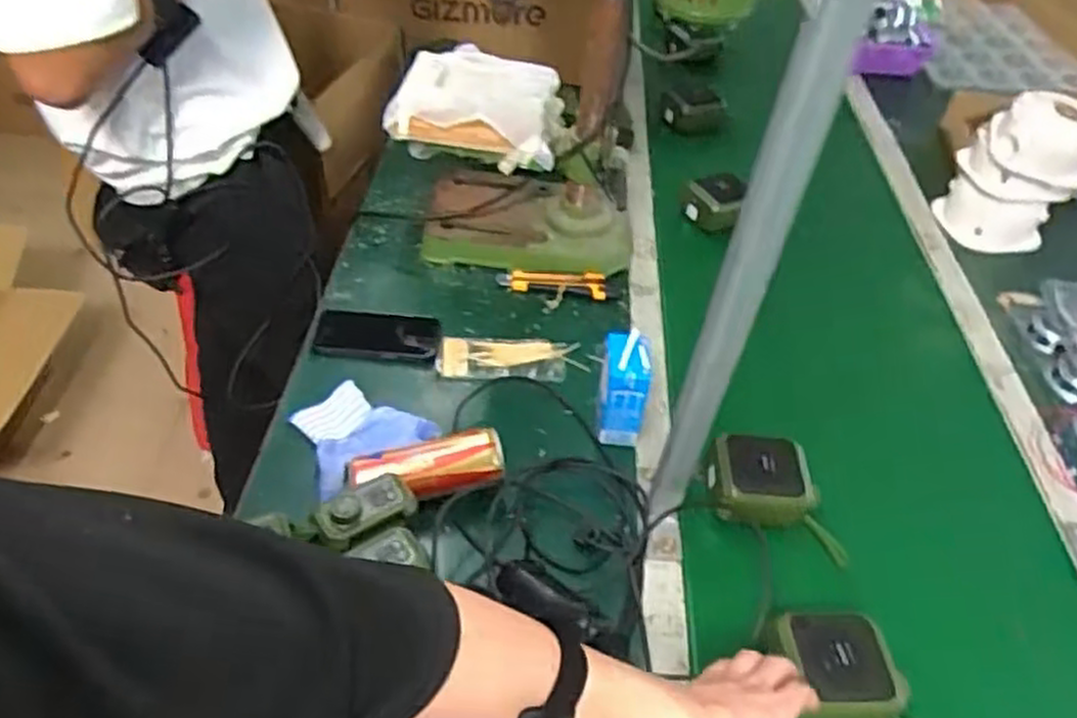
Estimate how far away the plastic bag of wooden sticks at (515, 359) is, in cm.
94.0
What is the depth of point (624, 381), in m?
0.812
